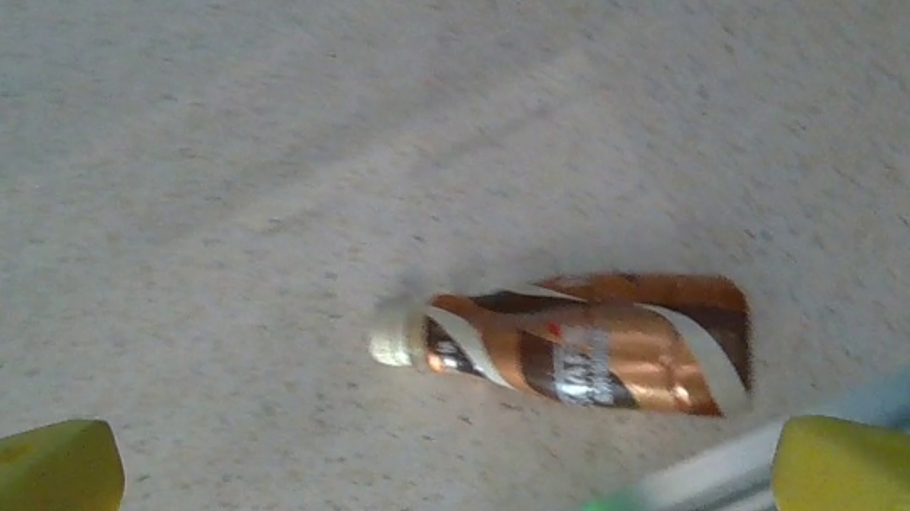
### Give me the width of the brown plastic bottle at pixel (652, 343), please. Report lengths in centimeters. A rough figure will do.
5 centimeters.

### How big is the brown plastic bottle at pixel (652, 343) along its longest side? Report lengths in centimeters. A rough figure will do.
16 centimeters.

